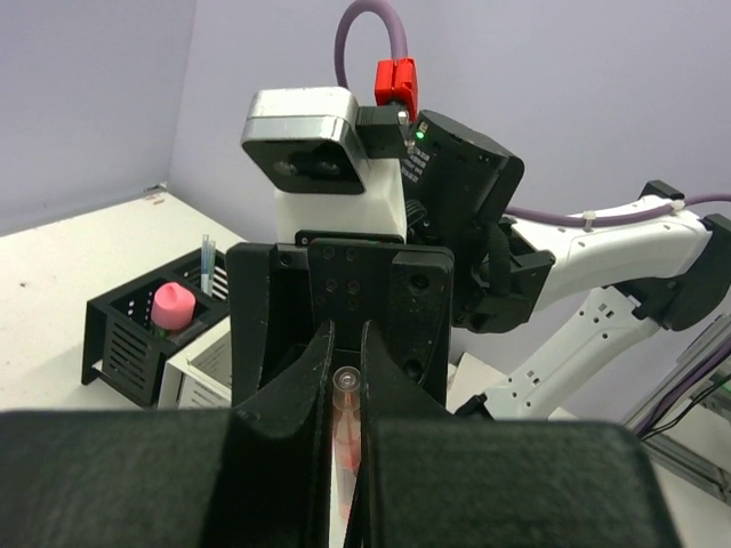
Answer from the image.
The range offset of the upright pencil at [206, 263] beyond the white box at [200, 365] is 5in.
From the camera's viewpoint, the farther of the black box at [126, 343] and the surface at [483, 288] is the black box at [126, 343].
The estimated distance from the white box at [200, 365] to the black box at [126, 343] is 3in.
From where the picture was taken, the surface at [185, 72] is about 34in away.
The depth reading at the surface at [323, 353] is 5in.
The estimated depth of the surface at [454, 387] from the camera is 30in.
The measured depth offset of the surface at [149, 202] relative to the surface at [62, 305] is 11in.
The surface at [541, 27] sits 24in from the camera.
